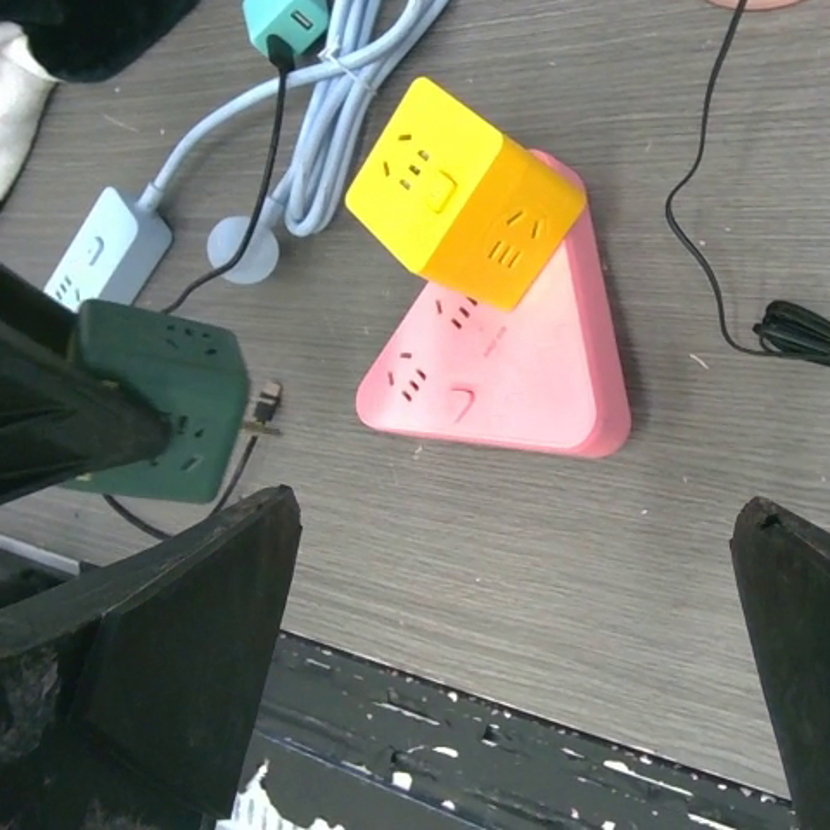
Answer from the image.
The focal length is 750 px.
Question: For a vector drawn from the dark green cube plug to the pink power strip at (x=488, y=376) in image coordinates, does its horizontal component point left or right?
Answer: right

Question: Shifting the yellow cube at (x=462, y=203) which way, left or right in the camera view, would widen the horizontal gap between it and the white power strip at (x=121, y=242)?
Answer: right

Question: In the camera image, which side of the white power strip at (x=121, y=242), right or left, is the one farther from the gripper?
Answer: left

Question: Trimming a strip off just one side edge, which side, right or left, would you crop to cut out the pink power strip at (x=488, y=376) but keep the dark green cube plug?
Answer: right

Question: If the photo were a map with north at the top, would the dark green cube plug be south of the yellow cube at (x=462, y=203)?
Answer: yes

